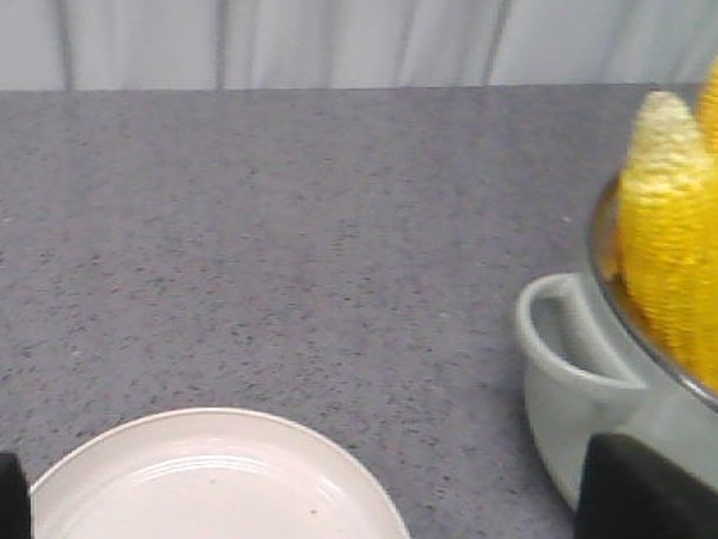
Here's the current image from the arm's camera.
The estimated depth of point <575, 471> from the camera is 40 cm.
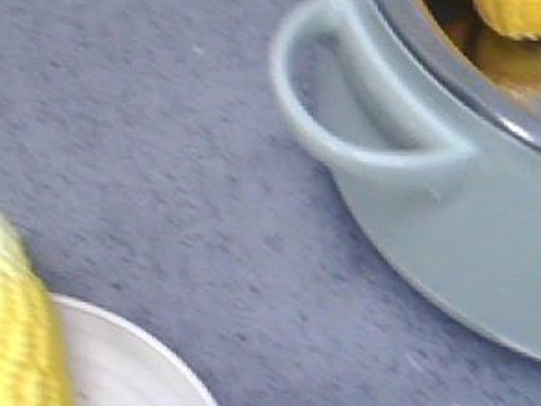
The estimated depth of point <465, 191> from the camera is 27 cm.
